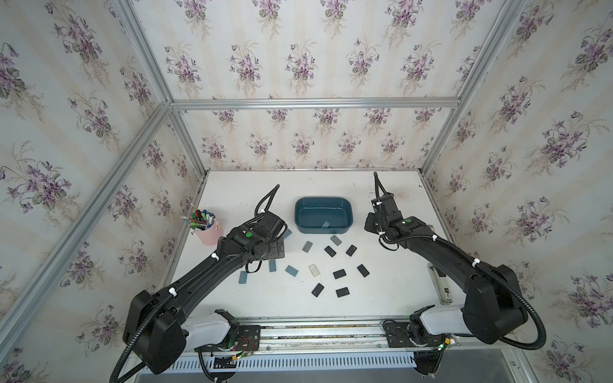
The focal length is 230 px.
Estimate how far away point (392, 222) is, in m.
0.663
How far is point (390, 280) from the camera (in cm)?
86.5
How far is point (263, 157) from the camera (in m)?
1.192
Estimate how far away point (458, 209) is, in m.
1.021
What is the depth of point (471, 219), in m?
0.947
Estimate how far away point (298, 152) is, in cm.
118.5
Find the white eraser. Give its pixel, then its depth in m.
(313, 268), 0.885 m
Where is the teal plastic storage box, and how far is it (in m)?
(310, 213), 1.034 m
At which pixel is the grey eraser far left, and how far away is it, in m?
(243, 275), 0.866 m
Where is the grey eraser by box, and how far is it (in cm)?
(335, 240), 96.4 cm
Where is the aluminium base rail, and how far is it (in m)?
(349, 344), 0.731 m
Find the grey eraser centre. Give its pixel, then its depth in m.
(307, 245), 0.948 m
